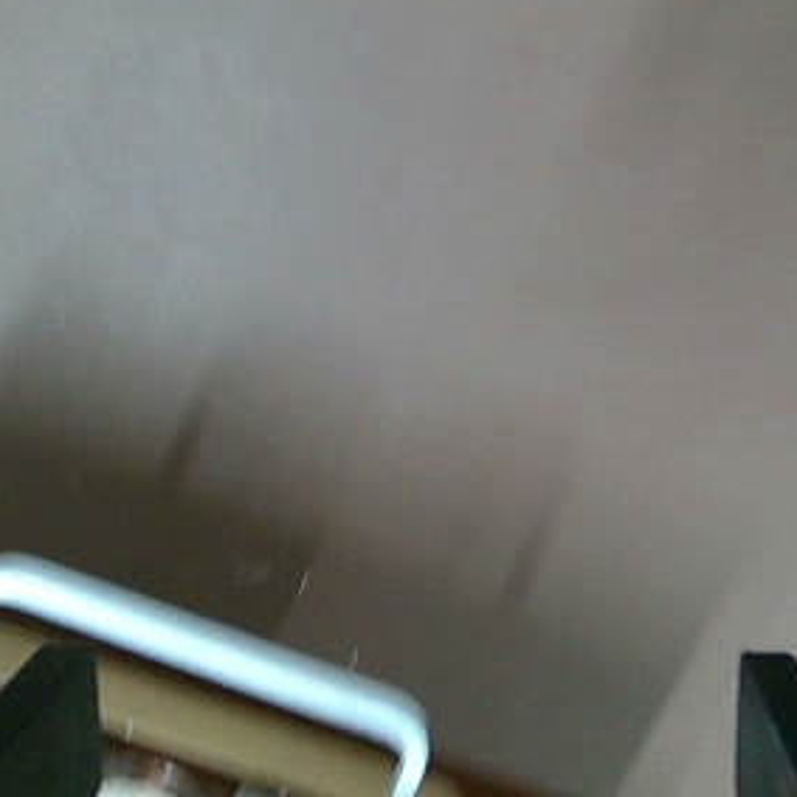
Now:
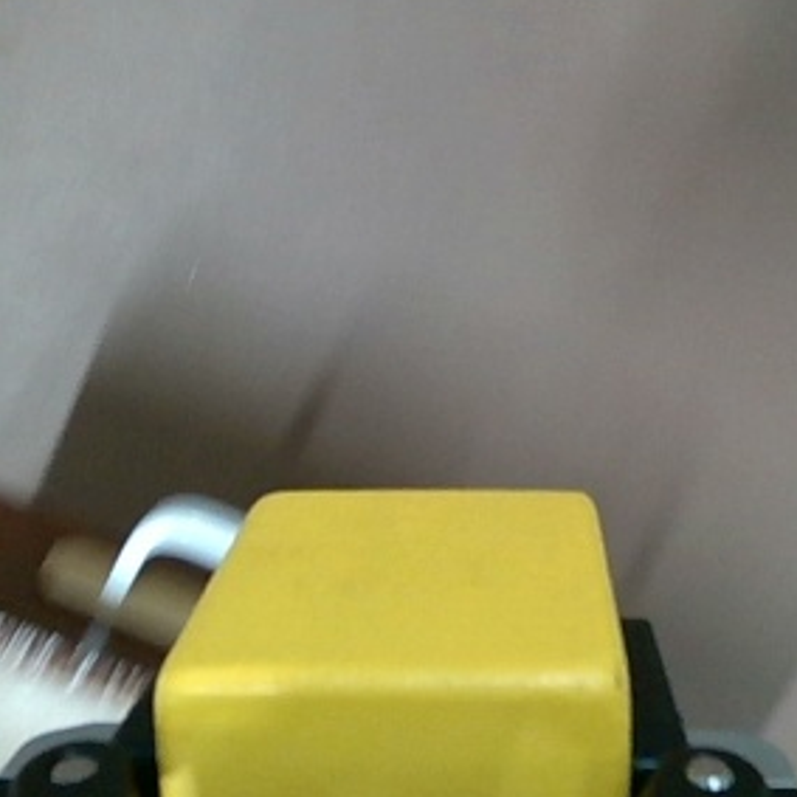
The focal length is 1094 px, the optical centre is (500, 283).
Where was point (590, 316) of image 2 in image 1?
[451, 348]
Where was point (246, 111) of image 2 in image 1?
[101, 159]
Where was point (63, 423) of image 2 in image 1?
out of view
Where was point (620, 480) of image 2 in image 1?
[491, 504]
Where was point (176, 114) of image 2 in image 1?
[33, 163]
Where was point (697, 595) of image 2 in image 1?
[572, 613]
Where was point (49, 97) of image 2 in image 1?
out of view
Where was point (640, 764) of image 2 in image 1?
on the gripper
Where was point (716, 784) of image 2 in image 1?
on the gripper
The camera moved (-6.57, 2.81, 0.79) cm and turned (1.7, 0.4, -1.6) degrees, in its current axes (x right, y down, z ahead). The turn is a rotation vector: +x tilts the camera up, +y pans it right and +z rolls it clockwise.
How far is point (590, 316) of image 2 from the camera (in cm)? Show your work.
Same point in image 1: (451, 348)
Lens distortion: small
Without the rotation = (451, 348) rotated by (-1.7, -0.4, 1.6) degrees = (441, 379)
Shift in x = 441 - 590 = -149 px
Pixels from centre = 441 - 500 = -59 px
Depth = (focal length · move right - pixels from centre · move ahead) / shift = (1094 · (-6.57) - (-59) · 0.79) / (-149) = (-7187.58 - (-46.61)) / (-149) = -7140.97 / (-149) = 47.9 cm
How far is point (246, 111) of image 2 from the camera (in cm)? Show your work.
Same point in image 1: (101, 159)
Lens distortion: small
Without the rotation = (101, 159) rotated by (-1.7, -0.4, 1.6) degrees = (97, 180)
Shift in x = 97 - 246 = -149 px
Pixels from centre = 97 - 500 = -403 px
Depth = (focal length · move right - pixels from centre · move ahead) / shift = (1094 · (-6.57) - (-403) · 0.79) / (-149) = (-7187.58 - (-318.37)) / (-149) = -6869.21 / (-149) = 46.1 cm
